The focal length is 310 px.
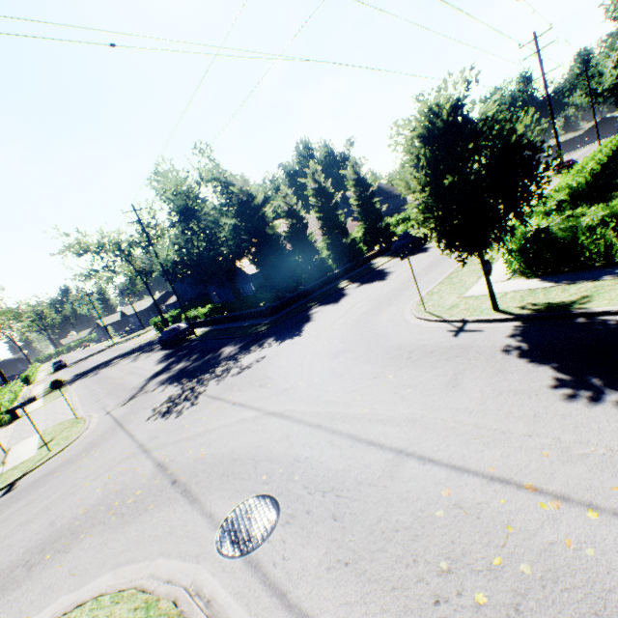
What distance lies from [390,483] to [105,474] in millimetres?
8458

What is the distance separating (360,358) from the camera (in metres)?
9.79

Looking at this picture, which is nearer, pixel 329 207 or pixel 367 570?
pixel 367 570

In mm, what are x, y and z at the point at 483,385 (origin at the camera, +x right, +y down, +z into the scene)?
(3536, 1558, 6270)

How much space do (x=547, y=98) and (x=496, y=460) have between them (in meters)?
30.3

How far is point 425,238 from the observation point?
3008 centimetres

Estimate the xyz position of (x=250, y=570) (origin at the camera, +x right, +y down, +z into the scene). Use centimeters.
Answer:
(-83, 371, 439)

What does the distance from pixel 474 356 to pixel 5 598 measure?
418 inches

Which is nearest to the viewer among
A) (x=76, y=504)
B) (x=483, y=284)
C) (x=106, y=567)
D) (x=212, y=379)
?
(x=106, y=567)

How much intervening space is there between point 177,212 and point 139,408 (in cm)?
1492

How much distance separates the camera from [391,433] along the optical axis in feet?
19.6

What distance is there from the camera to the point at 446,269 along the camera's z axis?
54.3 feet

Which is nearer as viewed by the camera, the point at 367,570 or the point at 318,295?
the point at 367,570

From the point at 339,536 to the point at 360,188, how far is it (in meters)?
34.1

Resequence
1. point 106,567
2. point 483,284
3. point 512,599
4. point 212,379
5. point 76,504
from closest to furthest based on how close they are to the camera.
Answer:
point 512,599
point 106,567
point 76,504
point 483,284
point 212,379

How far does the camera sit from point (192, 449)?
835cm

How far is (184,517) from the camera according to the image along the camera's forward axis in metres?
5.93

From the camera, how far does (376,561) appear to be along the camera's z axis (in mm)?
3840

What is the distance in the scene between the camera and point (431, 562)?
3592 millimetres

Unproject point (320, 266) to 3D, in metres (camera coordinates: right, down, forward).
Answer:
(0.99, -3.75, 27.56)

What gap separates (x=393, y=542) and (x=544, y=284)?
30.3 ft

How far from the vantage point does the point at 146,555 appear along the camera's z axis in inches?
211

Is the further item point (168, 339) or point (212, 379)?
point (168, 339)
